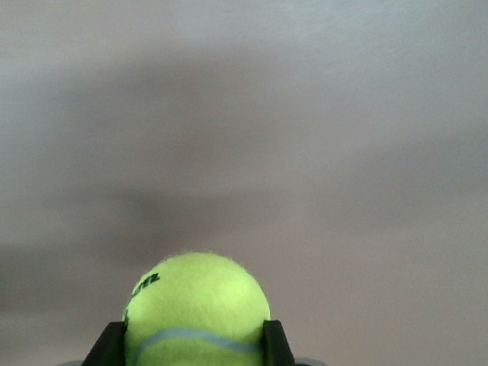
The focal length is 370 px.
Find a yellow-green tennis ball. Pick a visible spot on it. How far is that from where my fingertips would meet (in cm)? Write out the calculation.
Where the fingertips would meet: at (194, 336), depth ≈ 16.4 cm
Yellow-green tennis ball: at (195, 312), depth ≈ 13.7 cm
Ahead = object depth - fingertip depth = 13.7 - 16.4 = -2.7 cm
Right of the fingertips ≈ 0.2 cm
Down from the fingertips ≈ -1.9 cm
Total distance = sqrt(ahead^2 + right^2 + down^2) = sqrt((-2.7)^2 + 0.2^2 + (-1.9)^2) = 3.3 cm
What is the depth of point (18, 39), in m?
0.271
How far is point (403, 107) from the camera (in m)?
0.267
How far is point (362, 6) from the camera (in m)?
0.245
